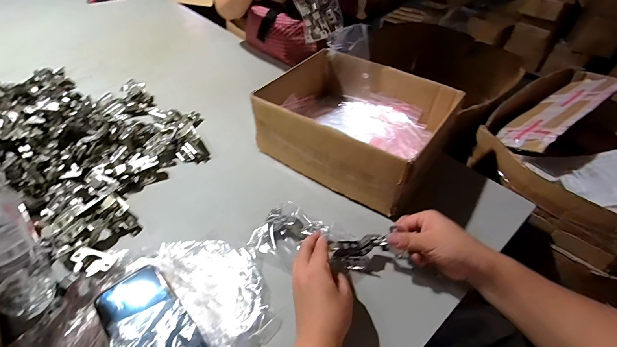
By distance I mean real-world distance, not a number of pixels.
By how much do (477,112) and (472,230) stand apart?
0.836 feet

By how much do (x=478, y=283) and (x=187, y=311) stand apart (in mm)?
370

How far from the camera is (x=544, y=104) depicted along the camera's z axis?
71.0cm

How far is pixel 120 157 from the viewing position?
598 mm

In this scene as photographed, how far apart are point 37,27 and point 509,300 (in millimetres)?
1547

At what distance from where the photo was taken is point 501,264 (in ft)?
1.222

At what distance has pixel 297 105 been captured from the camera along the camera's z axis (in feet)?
2.193

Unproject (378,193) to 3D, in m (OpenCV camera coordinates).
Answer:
(0.111, 0.032, 0.489)

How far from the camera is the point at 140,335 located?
36.8cm

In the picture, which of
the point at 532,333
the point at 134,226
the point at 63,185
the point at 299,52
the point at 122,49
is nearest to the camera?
the point at 532,333

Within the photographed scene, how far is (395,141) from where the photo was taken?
600 mm

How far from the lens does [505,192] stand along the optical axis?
0.559m

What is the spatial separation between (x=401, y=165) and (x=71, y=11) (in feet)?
4.744

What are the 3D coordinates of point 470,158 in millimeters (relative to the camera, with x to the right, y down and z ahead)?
(369, -34, 699)

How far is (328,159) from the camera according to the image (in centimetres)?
51.3

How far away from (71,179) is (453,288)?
25.79 inches

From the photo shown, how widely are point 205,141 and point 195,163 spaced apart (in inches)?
3.02

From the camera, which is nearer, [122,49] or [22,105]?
[22,105]

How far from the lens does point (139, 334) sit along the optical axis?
1.210 ft

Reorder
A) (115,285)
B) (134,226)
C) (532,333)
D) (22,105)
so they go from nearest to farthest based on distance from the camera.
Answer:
(532,333), (115,285), (134,226), (22,105)

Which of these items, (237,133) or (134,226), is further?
(237,133)

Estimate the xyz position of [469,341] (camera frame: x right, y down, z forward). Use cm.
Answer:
(30.4, 31.7, 58.0)

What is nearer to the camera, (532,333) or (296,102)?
(532,333)
